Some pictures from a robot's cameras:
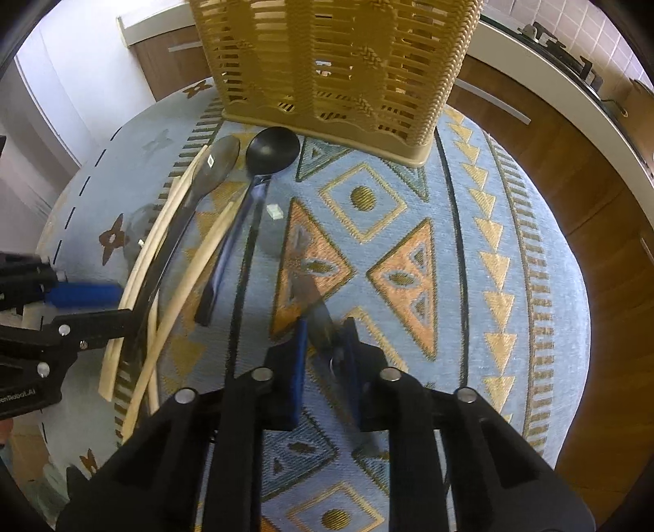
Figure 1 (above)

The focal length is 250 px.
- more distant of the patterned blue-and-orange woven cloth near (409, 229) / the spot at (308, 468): The patterned blue-and-orange woven cloth near (409, 229).
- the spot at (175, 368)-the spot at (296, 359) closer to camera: The spot at (296, 359).
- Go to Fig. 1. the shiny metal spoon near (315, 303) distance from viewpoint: 5.4 inches.
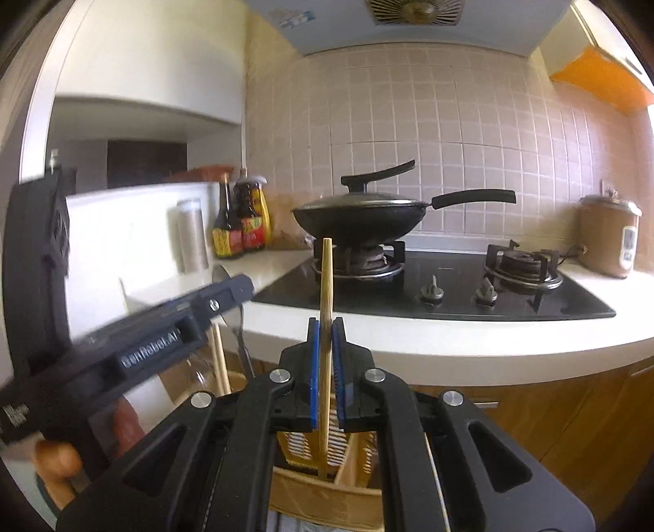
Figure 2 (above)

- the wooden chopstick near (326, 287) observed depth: 5.4 inches.
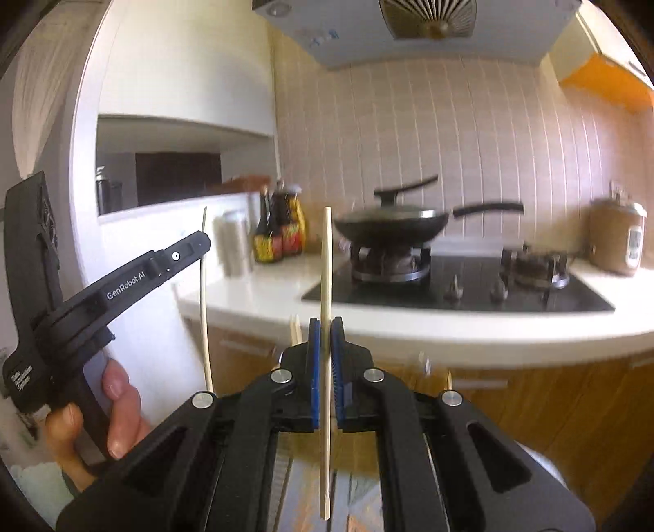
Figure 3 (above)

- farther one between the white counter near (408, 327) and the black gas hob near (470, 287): The black gas hob.
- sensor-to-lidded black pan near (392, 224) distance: 20.4 inches.
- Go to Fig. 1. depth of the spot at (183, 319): 5.2 inches.
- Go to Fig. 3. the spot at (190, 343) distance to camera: 25.0 inches.
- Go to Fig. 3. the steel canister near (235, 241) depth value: 27.8 inches.
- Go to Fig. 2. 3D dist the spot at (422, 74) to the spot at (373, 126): 11.0 inches.
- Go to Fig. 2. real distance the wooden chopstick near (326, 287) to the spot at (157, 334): 3.5 inches.
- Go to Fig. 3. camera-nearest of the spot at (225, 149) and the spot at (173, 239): The spot at (173, 239).
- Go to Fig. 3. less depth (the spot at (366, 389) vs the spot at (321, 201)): The spot at (366, 389).
